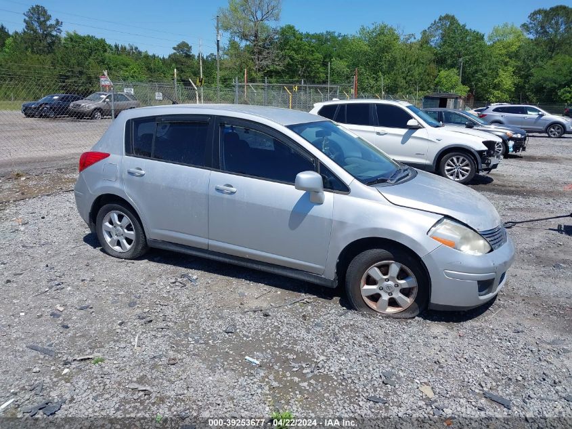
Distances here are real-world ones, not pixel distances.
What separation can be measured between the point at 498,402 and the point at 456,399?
0.27 metres

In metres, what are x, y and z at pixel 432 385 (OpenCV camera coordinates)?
(1.03, 1.21, 3.47)

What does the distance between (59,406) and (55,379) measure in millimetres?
360

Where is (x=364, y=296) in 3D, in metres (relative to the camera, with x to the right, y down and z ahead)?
(0.71, 0.74, 4.43)

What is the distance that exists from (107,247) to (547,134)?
85.6ft

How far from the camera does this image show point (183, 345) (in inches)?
156

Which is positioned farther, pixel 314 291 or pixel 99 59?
pixel 99 59

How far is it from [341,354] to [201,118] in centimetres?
282

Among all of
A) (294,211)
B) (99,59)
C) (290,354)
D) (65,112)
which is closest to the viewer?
(290,354)

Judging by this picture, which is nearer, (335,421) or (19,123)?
(335,421)

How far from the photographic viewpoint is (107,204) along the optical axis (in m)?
5.70

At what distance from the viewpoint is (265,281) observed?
5.23m

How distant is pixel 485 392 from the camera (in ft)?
11.1

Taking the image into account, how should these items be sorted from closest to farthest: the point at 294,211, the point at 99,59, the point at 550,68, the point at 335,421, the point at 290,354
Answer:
the point at 335,421
the point at 290,354
the point at 294,211
the point at 550,68
the point at 99,59

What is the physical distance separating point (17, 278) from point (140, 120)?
2.15 meters

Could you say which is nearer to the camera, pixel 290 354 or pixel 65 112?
pixel 290 354

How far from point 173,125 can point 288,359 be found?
2.88 m

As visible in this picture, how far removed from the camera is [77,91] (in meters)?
18.0

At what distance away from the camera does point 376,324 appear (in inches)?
169

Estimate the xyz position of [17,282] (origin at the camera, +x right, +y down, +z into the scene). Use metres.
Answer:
(-2.82, 0.72, 5.15)

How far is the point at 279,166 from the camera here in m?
4.74

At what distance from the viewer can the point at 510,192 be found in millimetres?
10375

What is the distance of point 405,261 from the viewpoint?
13.9 feet
